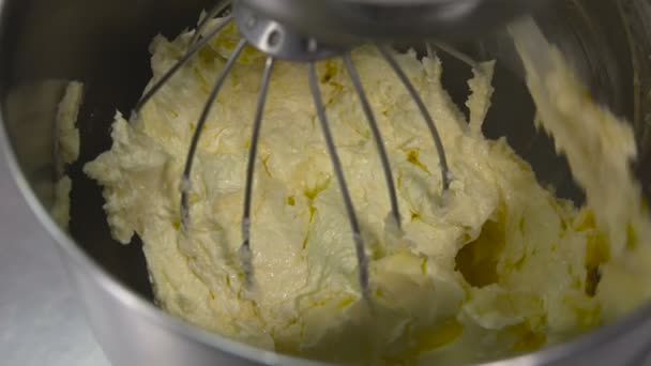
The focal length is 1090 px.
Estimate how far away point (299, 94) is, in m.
0.415
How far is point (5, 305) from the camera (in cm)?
38.8
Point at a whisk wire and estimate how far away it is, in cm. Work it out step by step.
Location: (342, 182)
Opposite edges: (309, 62), (367, 298)
Span in pixels = √((367 − 309)² + (298 − 62)²) = 243 px
Real span ≈ 7.5 cm
Depth = focal length × real span / span in pixels = 1090 × 7.5 / 243 = 33.6 cm
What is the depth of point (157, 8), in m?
0.393
